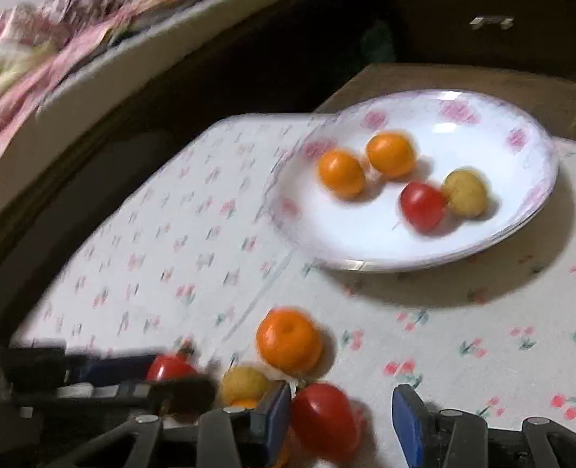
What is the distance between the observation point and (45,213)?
38.6 cm

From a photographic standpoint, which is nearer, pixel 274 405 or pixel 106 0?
pixel 274 405

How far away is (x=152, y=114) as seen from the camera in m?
0.486

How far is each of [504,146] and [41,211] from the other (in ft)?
1.443

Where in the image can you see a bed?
(14, 87)

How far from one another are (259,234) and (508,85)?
11.91 inches

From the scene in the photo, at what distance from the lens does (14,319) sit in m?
0.352

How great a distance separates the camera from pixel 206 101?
555 millimetres

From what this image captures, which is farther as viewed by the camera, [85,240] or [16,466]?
[85,240]

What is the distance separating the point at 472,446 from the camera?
0.224ft

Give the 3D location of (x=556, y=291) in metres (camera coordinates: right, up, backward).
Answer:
(0.136, -0.025, -0.170)

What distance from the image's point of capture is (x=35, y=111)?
0.363 metres

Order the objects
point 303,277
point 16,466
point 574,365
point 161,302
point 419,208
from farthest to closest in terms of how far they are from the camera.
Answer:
point 161,302 → point 303,277 → point 419,208 → point 574,365 → point 16,466

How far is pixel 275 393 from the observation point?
0.119 m

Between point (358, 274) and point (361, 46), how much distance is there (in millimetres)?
821

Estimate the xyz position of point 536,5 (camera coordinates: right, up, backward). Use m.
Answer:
(0.530, 0.556, -0.681)

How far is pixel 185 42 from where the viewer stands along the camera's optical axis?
50.6 cm

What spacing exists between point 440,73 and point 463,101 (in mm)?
179
